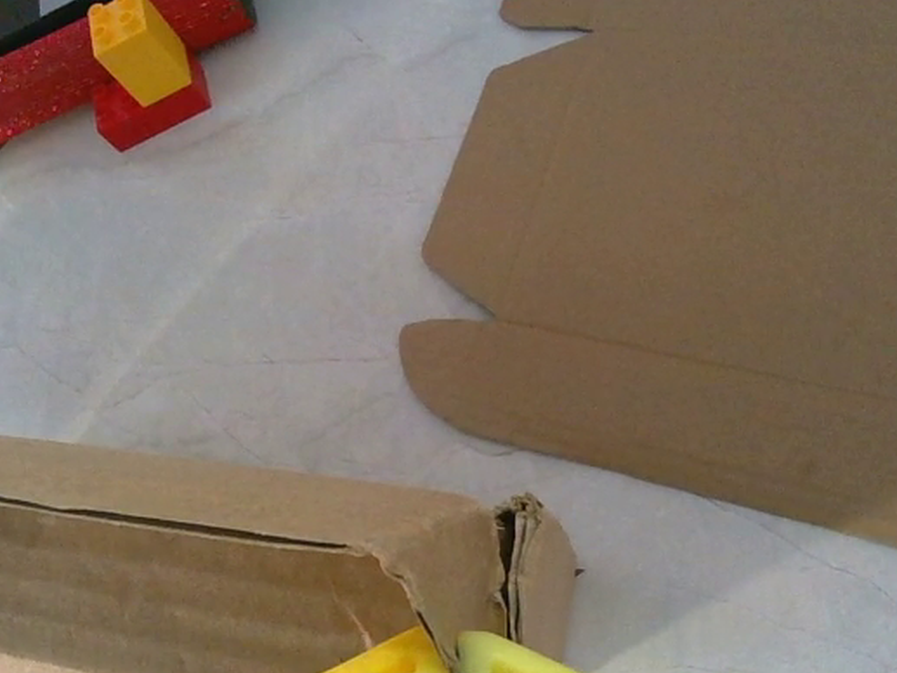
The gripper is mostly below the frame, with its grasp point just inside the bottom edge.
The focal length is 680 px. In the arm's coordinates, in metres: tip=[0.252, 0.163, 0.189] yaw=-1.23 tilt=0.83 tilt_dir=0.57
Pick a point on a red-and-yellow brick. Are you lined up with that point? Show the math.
Red-and-yellow brick: at (139, 73)
Spot straight below the gripper: (570, 659)
Offset right in the picture ≈ -0.202 m
Offset up in the picture ≈ 0.295 m
Picture right, in the arm's axes = (cos(yaw), sin(yaw)) = (cos(-1.23), sin(-1.23)) = (0.334, -0.942)
Picture up, in the arm's axes = (-sin(yaw), cos(yaw)) = (0.942, 0.334)
Move = offset right · picture right + offset up · picture up = -0.202 · (0.334, -0.942) + 0.295 · (0.942, 0.334) = (0.210, 0.289) m
Goal = tip + move = (0.252, 0.163) + (0.210, 0.289) = (0.462, 0.452) m
Distance to move = √(0.210² + 0.289²) = 0.357 m
Lined up (within 0.02 m)? 0.357 ≥ 0.02, so no
